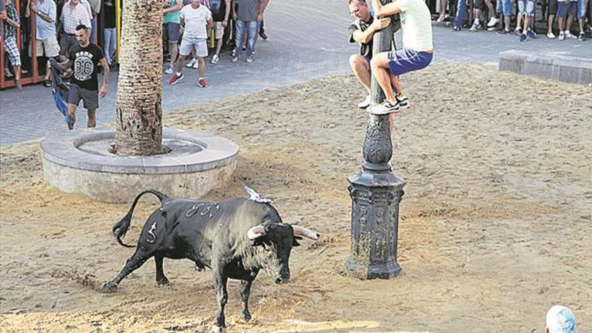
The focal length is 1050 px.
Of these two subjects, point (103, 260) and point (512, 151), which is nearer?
point (103, 260)

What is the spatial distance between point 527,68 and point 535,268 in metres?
11.3

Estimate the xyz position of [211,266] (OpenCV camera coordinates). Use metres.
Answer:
(-0.67, 0.79, 8.30)

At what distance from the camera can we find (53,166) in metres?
12.4

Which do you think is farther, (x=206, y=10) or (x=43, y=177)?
(x=206, y=10)

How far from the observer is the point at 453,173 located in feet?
44.8

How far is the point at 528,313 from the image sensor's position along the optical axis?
8.64m

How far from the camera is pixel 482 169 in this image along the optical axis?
13867 millimetres

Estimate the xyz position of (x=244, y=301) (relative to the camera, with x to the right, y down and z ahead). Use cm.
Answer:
(-41, 107, 834)

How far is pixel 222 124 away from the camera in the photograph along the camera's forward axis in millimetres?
16438

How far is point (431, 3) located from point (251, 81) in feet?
36.9

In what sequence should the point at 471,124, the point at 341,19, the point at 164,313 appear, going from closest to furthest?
the point at 164,313, the point at 471,124, the point at 341,19

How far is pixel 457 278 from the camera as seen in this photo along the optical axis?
952 cm

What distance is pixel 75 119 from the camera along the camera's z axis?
50.7 ft

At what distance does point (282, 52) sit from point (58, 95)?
9718 millimetres

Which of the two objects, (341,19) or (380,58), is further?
(341,19)

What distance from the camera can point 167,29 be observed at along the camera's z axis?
2091 cm

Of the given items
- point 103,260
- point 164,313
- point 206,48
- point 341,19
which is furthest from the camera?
point 341,19

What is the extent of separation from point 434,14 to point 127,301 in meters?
22.4

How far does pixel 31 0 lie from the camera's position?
18.8 m

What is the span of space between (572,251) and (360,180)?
2.46m

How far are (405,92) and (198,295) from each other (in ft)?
34.8

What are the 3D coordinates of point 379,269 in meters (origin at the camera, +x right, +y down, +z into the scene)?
(0.76, 0.93, 9.50)
